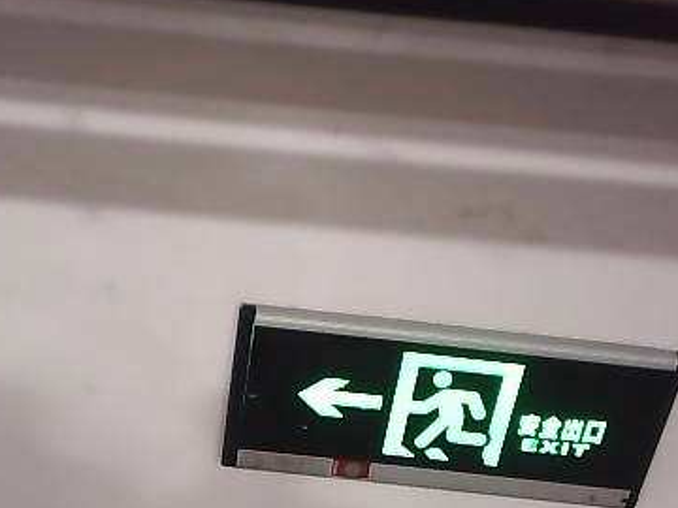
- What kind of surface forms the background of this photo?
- The background is a pale, whitish surface resembling a wall, with greyish horizontal bands across the top.
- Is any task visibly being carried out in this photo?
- No manipulation task is visible, as the photo shows no gripper or object being handled.
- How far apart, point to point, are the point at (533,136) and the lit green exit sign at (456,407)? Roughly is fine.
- 0.24 m.
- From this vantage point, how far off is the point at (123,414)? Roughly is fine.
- 0.73 m.
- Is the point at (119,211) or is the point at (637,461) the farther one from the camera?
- The point at (637,461).
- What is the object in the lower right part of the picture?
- An illuminated green exit sign
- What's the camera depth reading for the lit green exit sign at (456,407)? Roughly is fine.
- 0.75 m.
